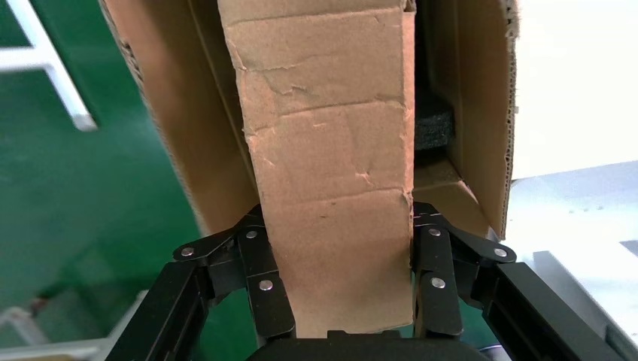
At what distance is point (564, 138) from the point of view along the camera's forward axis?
44.1 centimetres

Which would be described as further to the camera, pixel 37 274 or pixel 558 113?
pixel 37 274

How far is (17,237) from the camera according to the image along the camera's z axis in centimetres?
88.6

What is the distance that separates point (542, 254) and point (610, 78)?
2.248ft

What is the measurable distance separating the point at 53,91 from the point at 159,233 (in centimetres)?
39.1

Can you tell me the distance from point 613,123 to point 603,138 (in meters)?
0.021

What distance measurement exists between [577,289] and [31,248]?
56.99 inches

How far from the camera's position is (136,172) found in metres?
0.761

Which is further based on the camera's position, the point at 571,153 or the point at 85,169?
the point at 85,169

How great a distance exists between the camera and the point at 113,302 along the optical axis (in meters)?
0.998

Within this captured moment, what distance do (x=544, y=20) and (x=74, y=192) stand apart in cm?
98.6

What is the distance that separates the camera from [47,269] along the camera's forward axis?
3.096 feet

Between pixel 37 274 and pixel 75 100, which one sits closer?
pixel 75 100

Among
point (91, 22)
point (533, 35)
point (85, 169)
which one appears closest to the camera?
point (533, 35)

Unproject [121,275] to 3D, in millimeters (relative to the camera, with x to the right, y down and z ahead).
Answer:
(-571, 263, 936)

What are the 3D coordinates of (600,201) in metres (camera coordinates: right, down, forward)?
(0.735, 0.046, 0.851)

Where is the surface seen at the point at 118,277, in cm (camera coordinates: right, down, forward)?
(-58.4, 26.9, 94.1)

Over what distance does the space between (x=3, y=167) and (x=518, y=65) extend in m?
1.072

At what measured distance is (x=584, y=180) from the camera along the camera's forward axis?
826 millimetres

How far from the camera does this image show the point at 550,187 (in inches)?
33.06

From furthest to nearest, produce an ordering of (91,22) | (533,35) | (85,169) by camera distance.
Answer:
(85,169) → (91,22) → (533,35)

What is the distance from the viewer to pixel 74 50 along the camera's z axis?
0.625 meters

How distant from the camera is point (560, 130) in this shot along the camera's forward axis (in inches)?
17.17
